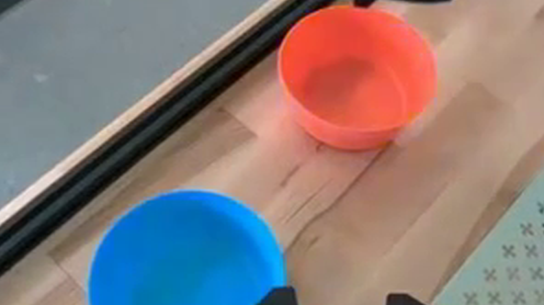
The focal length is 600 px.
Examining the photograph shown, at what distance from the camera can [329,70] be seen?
1.634 ft

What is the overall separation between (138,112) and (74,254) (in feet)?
0.380

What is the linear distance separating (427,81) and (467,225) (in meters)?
0.113

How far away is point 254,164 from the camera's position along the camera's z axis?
1.500 ft

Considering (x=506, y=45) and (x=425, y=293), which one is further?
(x=506, y=45)

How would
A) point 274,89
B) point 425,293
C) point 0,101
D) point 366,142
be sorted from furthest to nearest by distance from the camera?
point 0,101 → point 274,89 → point 366,142 → point 425,293

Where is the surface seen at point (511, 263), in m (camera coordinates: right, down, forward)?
(0.113, 0.052, 0.272)

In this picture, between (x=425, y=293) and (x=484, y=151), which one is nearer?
(x=425, y=293)

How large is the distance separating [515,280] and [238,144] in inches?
9.92

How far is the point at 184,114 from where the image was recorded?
1.550 feet

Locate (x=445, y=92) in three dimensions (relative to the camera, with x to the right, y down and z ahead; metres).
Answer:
(0.144, -0.049, 0.496)

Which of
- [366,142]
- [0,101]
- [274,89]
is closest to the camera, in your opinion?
[366,142]

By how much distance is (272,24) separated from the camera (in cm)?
51.4

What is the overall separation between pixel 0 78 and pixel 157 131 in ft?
4.281

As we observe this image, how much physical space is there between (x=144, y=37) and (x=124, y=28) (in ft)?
0.218

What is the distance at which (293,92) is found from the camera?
46.4 centimetres

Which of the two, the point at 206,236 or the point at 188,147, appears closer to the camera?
the point at 206,236

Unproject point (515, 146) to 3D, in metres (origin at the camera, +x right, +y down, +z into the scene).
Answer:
(0.194, -0.005, 0.469)

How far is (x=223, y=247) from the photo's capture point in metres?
0.408

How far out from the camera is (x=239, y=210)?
389 mm

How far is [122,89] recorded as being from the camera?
1574mm

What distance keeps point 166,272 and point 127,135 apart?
4.35 inches

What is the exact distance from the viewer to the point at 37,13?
171.4 centimetres
